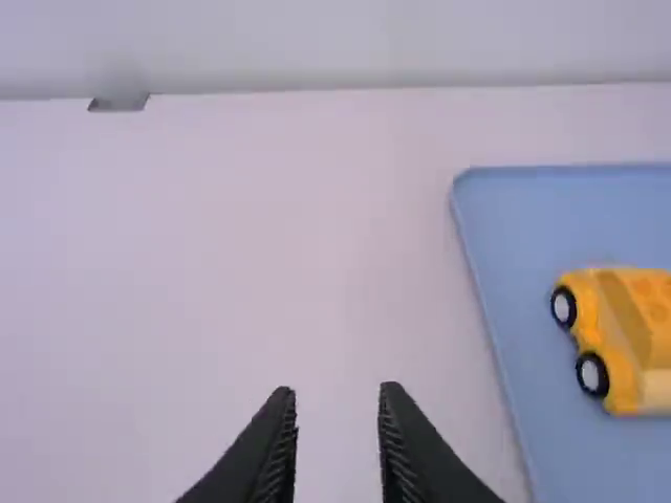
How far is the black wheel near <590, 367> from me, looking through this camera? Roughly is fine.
Approximately 0.25 meters.

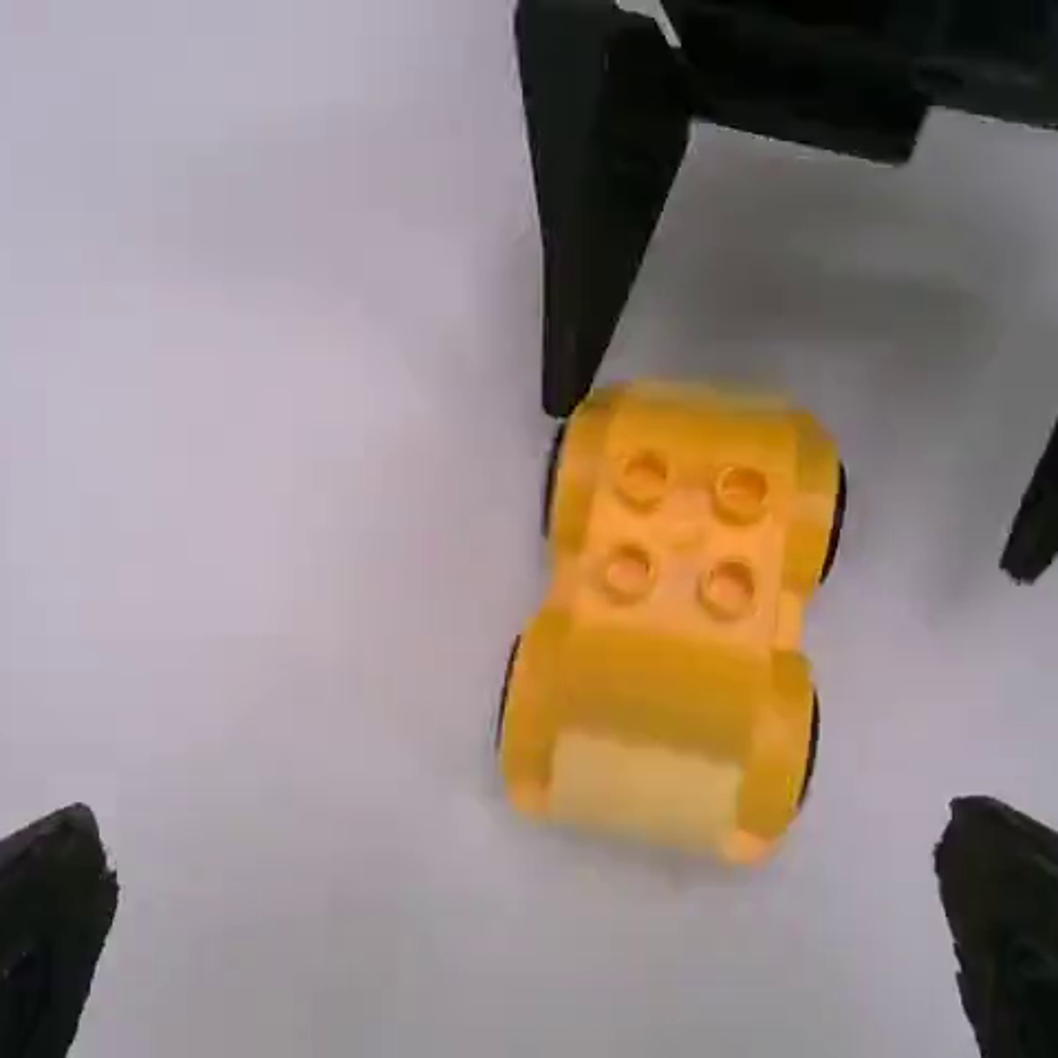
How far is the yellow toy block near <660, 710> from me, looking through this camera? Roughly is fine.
Approximately 0.15 meters.

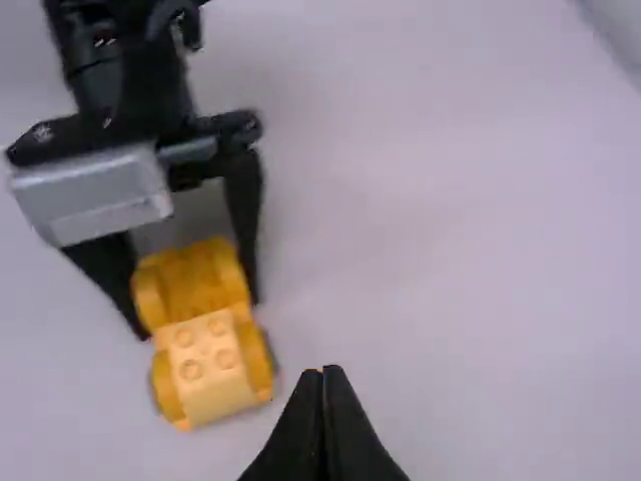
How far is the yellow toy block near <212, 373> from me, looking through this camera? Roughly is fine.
Approximately 0.18 meters.

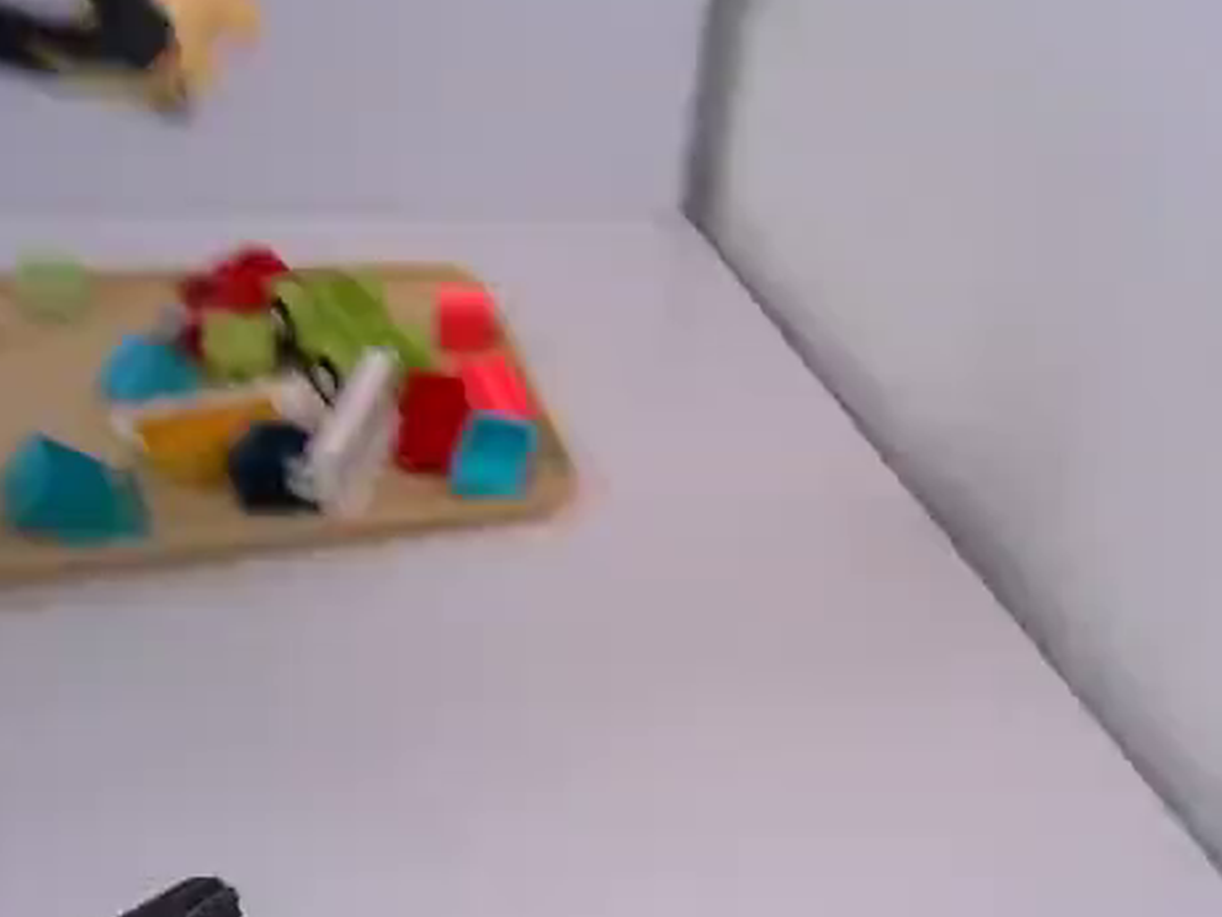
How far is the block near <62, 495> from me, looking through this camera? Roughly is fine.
Approximately 0.44 meters.

